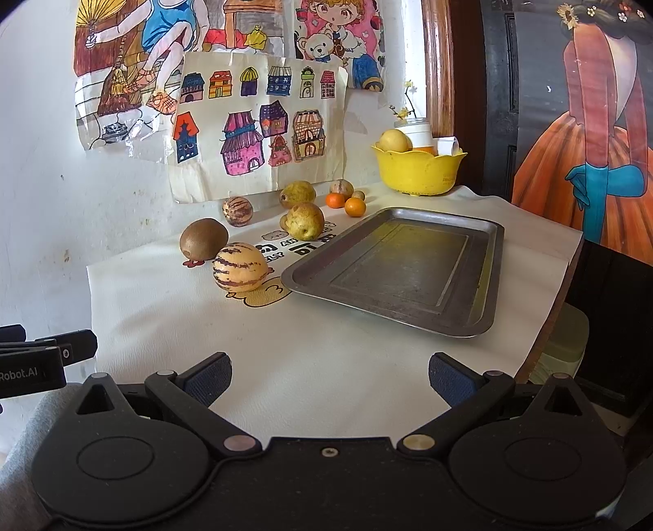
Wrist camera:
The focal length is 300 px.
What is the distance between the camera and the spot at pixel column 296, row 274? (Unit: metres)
It's roughly 0.318 metres from the lens.
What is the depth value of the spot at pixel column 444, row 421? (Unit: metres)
The depth is 0.062 metres.
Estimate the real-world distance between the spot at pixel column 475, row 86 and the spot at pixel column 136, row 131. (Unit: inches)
Somewhere around 32.1 inches.
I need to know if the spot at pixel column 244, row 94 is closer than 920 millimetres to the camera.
Yes
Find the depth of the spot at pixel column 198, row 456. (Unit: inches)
It's 1.9 inches away.
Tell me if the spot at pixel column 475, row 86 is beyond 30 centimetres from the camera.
Yes
